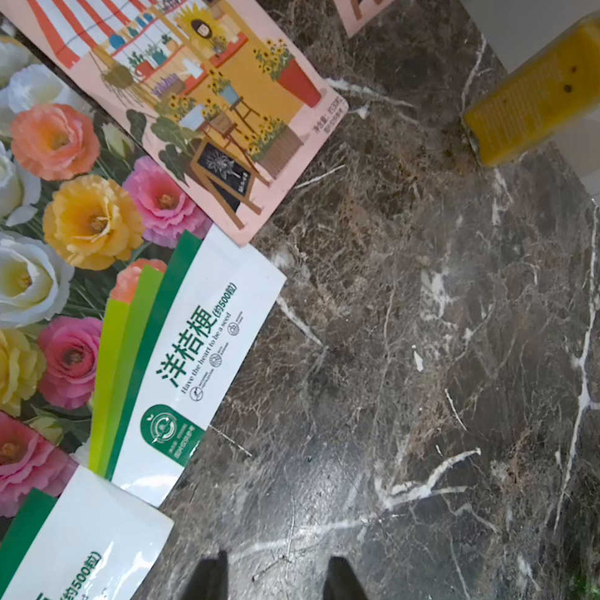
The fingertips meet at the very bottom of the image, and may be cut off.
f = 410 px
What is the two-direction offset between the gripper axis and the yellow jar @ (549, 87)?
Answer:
16.4cm to the right, 10.5cm up
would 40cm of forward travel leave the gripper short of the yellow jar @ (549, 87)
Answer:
no
